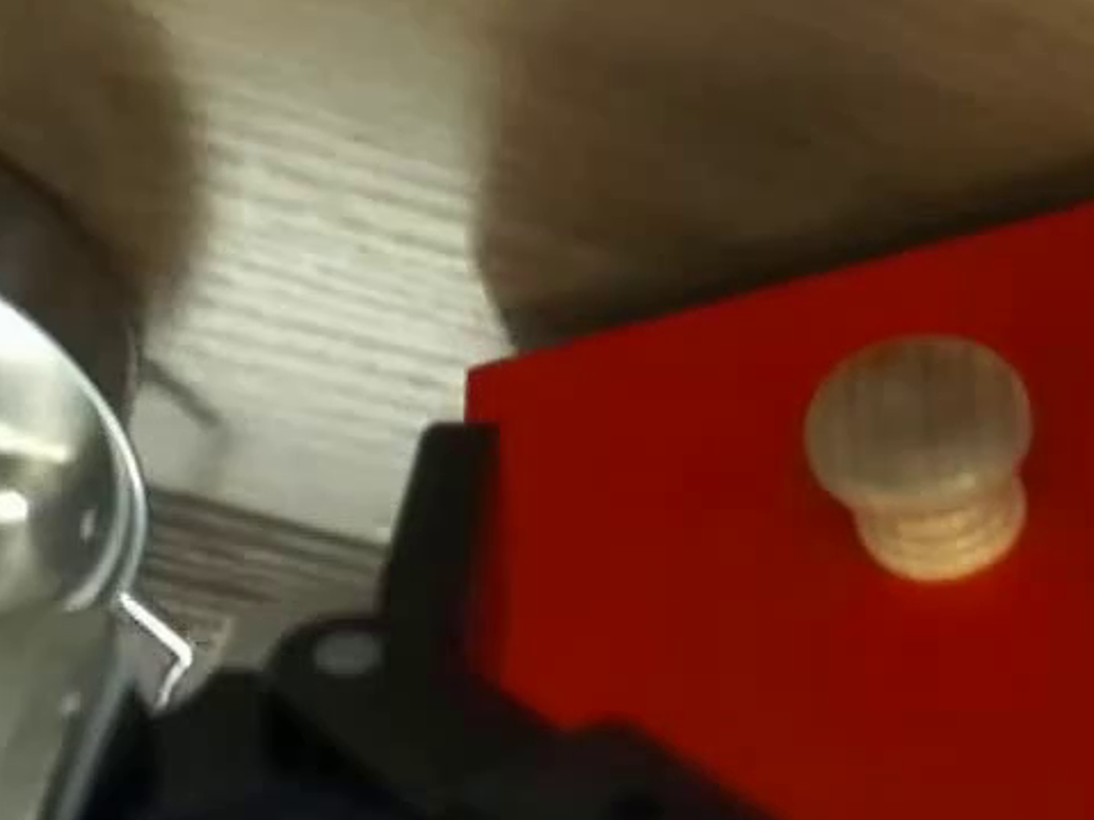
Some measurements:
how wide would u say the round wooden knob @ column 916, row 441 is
About 2.3 cm
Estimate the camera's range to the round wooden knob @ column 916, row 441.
About 17.7 cm
